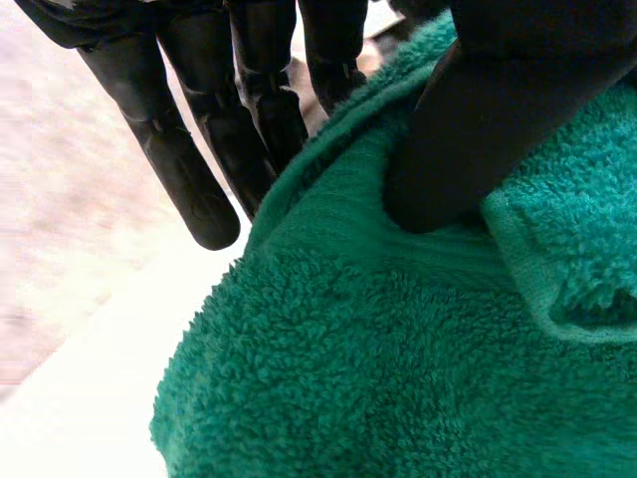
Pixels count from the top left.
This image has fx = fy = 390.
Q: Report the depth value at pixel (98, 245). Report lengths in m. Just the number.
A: 0.648
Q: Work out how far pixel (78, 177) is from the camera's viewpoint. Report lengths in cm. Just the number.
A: 65.0
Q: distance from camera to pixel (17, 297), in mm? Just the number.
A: 530
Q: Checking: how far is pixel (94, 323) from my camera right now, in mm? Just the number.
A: 587
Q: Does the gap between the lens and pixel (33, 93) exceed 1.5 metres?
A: no
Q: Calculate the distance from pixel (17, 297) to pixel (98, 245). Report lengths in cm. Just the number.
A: 14.4
